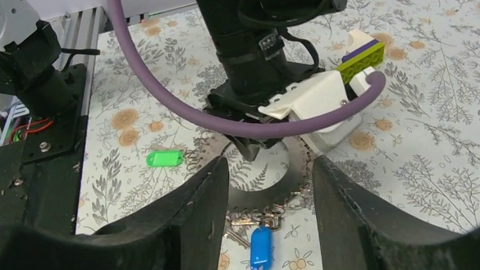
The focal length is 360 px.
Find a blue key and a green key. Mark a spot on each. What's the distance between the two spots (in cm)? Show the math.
Blue key: pixel (262, 236), depth ~ 35.6 cm
Green key: pixel (160, 158), depth ~ 45.1 cm
Gap in the image plane ~ 14.8 cm
Depth gap = 45.1 - 35.6 = 9.5 cm
Straight-line distance = sqrt(gap in the image plane**2 + depth gap**2) = sqrt(14.8**2 + 9.5**2) = 17.6 cm
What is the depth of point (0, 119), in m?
0.543
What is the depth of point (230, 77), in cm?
31.8
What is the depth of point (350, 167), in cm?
40.9
